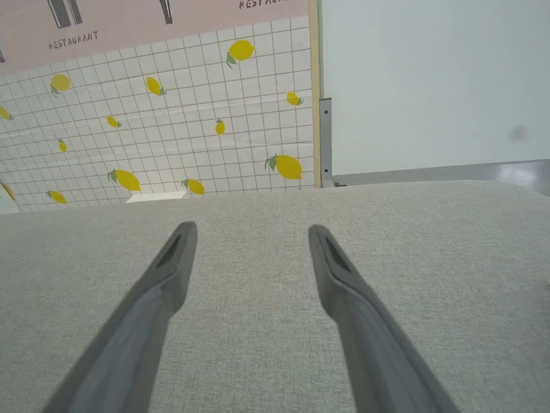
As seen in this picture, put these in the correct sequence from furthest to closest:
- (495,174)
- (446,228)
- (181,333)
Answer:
(495,174)
(446,228)
(181,333)

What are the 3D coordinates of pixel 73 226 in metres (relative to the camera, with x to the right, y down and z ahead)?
(-0.309, 0.031, 0.402)

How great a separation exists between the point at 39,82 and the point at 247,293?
104.8 centimetres

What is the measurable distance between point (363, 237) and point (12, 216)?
61.3 cm

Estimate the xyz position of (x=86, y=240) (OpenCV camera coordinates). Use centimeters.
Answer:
(-25.6, 4.7, 35.8)

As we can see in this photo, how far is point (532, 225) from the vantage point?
1.087 ft

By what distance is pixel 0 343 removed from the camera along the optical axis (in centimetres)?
22.4

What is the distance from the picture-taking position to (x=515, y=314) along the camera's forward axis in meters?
0.231

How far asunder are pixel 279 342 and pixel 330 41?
956mm

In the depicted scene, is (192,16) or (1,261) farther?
(192,16)

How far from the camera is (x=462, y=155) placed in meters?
1.086

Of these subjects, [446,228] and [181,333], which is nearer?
[181,333]

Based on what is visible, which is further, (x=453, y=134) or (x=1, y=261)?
(x=453, y=134)

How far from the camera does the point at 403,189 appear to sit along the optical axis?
42.6cm

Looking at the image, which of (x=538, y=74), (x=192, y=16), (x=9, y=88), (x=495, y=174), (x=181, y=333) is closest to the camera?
(x=181, y=333)

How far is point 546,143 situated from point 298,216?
116.2 cm

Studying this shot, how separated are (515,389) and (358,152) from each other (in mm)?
978

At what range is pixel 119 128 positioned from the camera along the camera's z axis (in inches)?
35.18

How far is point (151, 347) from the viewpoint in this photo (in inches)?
2.66

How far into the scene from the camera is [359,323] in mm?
71

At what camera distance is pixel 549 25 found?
874 mm

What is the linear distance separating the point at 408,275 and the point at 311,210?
14.5cm

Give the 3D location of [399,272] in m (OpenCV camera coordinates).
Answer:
(0.113, 0.060, 0.273)
